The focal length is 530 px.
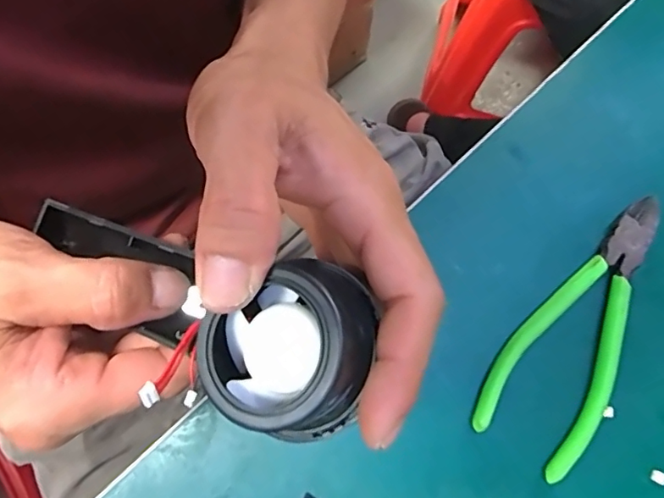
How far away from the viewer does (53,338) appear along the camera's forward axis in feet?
0.613

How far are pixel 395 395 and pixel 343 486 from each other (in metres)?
0.126

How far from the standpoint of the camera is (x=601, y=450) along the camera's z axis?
0.265 metres

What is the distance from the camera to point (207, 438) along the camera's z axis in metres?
0.267

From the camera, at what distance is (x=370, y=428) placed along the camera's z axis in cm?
16.2

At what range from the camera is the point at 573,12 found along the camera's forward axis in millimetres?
570

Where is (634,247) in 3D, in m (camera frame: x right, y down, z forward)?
(0.161, -0.001, 0.278)

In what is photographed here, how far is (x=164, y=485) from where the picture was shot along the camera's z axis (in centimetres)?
26.2

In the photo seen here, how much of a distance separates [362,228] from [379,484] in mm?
151

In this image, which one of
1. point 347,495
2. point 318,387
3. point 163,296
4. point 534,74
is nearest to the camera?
point 318,387

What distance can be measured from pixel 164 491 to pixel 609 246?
25.9 cm

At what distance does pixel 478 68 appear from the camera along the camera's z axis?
2.598ft

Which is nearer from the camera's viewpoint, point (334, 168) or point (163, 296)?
point (334, 168)

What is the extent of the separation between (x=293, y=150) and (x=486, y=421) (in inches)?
6.68

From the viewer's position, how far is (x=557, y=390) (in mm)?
269

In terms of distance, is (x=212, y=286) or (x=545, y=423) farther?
(x=545, y=423)

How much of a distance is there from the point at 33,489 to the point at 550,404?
810 mm

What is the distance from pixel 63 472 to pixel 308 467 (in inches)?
10.69

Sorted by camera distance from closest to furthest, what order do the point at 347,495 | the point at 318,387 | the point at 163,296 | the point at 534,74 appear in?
the point at 318,387 → the point at 163,296 → the point at 347,495 → the point at 534,74

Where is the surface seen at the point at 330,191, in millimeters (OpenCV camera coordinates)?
(0, -19, 174)

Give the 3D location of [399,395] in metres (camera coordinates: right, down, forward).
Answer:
(0.020, 0.043, 0.158)

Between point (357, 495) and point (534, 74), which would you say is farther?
point (534, 74)

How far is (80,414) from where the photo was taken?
182 millimetres
